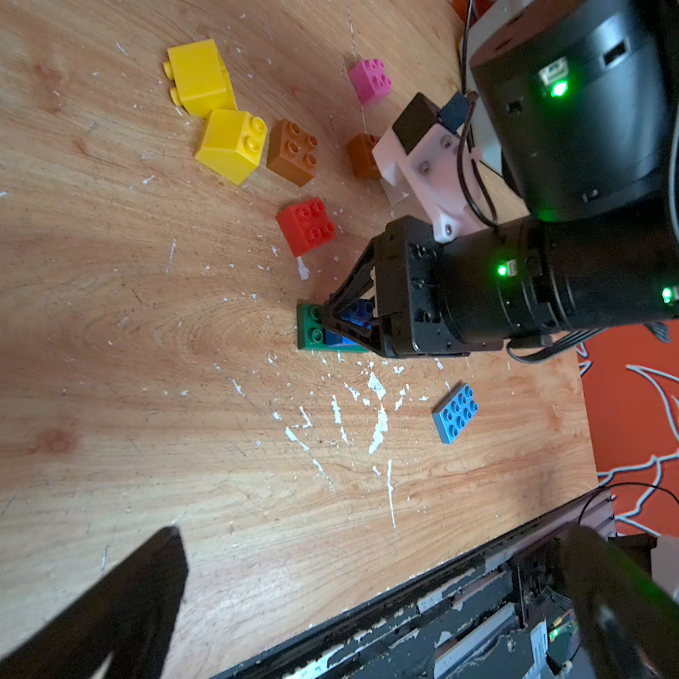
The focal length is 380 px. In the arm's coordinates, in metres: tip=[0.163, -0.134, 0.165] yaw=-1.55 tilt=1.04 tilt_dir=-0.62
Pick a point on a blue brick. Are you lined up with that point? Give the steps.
Blue brick: pixel (358, 314)
Where the gripper would land, going straight down: (161, 495)
Offset right in the picture ~ 0.092 m
Offset up in the picture ~ 0.103 m
Picture right, in the arm's axes = (cos(yaw), sin(yaw)) = (cos(-1.55), sin(-1.55)) = (0.021, -1.000)
Picture up, in the arm's axes = (-sin(yaw), cos(yaw)) = (1.000, 0.021)
Move = offset right * picture right + offset up * picture up = 0.092 * (0.021, -1.000) + 0.103 * (1.000, 0.021) = (0.105, -0.090) m
Goal = tip + move = (0.163, -0.134) + (0.105, -0.090) = (0.268, -0.224) m
Distance to move = sqrt(0.105**2 + (-0.090)**2) = 0.138 m
Lined up (within 0.02 m)? 0.138 >= 0.02, so no
